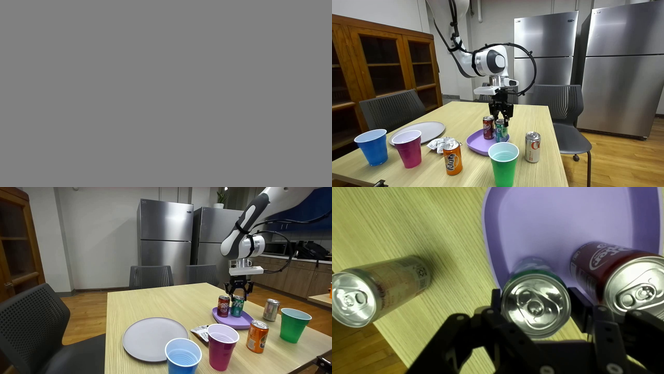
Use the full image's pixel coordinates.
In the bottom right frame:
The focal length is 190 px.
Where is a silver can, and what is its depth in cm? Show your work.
Pixel: (390, 287)
Edge pixels: (374, 262), (385, 314)
Span in pixels = √((385 − 374)² + (314 − 262)²) = 53 px
Real span ≈ 5.3 cm
Distance from the camera = focal length × real span ÷ span in pixels = 190 × 5.3 ÷ 53 = 19.0 cm
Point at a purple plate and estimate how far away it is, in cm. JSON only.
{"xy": [560, 221], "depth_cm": 23.1}
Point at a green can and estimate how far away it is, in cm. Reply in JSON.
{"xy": [536, 306], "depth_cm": 15.4}
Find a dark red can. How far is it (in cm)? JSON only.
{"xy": [619, 277], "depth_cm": 13.8}
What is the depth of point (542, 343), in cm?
9.6
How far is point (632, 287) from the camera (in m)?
0.14
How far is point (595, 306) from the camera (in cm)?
12.6
